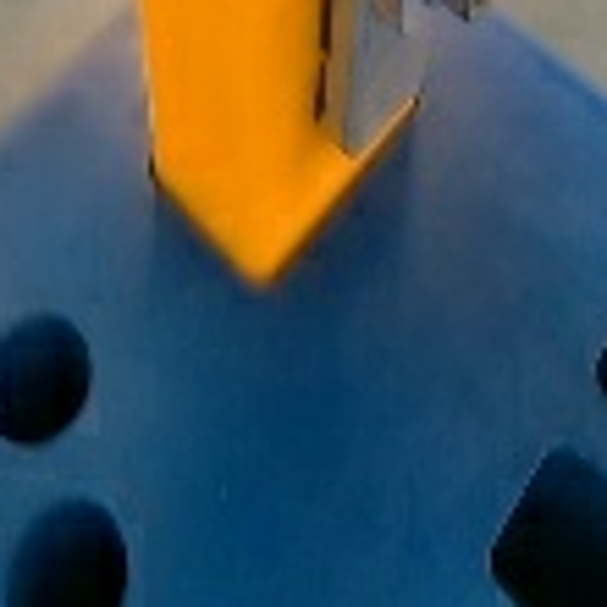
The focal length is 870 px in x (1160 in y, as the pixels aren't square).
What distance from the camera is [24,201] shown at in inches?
6.23

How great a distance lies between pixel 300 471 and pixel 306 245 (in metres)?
0.033

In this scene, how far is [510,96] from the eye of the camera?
0.173 metres

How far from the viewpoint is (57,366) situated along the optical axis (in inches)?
6.21

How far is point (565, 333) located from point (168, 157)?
7.3 centimetres

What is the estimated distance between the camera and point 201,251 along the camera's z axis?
0.512ft

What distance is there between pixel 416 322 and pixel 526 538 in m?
0.042

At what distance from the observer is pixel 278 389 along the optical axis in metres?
0.146

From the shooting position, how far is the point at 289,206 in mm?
149

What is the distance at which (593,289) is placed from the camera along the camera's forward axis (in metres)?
0.157

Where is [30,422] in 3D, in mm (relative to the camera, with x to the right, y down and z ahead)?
(-51, 17, 160)

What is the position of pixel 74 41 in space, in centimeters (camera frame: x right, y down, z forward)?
(-6.5, -5.6, 23.9)

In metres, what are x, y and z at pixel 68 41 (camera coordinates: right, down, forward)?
(-0.066, -0.056, 0.238)

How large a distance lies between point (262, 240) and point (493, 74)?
0.059 metres

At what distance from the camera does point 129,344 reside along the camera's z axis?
0.486ft

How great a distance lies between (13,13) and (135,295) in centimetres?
12.1

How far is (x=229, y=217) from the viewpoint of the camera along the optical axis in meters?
0.149

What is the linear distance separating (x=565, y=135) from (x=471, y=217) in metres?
0.025

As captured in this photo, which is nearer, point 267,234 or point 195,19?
point 195,19
